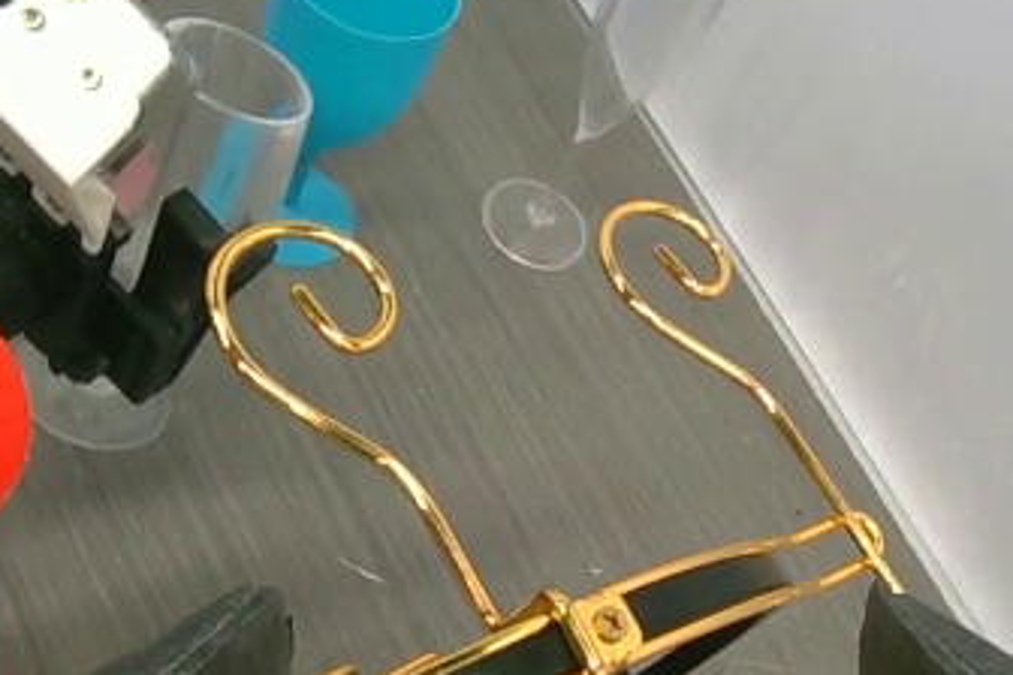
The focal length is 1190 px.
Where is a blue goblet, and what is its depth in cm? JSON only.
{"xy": [366, 1], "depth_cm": 56.7}
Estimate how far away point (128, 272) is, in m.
0.375
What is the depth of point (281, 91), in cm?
45.2
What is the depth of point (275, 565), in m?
0.542
